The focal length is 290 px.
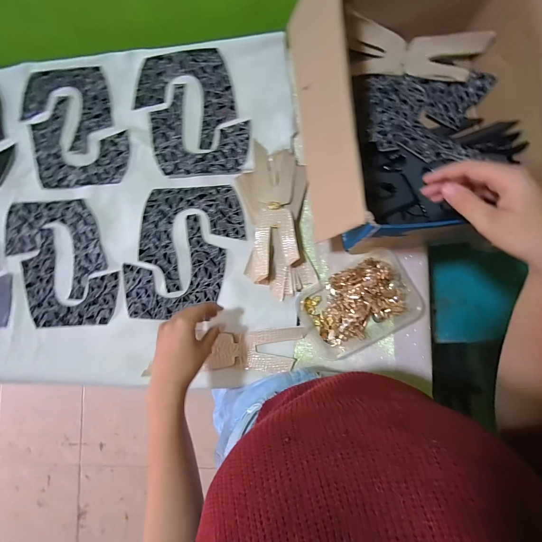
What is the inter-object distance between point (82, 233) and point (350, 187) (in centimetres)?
48.1

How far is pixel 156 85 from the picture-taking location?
53.4cm

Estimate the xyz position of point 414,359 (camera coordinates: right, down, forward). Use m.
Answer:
(0.232, 0.144, 0.468)

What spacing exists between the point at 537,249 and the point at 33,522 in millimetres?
1941

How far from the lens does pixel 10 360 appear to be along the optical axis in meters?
0.53

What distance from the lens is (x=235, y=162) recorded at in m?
0.51

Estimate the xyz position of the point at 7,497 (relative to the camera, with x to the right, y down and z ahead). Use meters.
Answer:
(-1.156, 0.995, 1.266)

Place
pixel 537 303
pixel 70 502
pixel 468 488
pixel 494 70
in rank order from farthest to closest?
1. pixel 70 502
2. pixel 494 70
3. pixel 537 303
4. pixel 468 488

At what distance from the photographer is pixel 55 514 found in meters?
1.21

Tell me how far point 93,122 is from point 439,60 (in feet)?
2.02

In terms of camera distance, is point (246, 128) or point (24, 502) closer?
point (246, 128)

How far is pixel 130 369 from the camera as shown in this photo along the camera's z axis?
52.4cm

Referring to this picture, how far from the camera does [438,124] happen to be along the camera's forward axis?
0.47 m

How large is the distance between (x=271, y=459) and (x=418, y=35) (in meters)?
0.62

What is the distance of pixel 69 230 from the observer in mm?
531

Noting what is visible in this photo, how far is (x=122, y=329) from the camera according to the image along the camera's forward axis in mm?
519

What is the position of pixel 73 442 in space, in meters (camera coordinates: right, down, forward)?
(-0.825, 0.717, 1.205)

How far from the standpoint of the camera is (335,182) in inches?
14.04

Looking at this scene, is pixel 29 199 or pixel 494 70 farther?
pixel 29 199

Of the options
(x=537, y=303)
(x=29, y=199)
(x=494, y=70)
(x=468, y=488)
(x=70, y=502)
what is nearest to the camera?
(x=468, y=488)

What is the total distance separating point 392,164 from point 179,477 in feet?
1.65

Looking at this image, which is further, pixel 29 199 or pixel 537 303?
pixel 29 199

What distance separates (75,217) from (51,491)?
135.7 centimetres
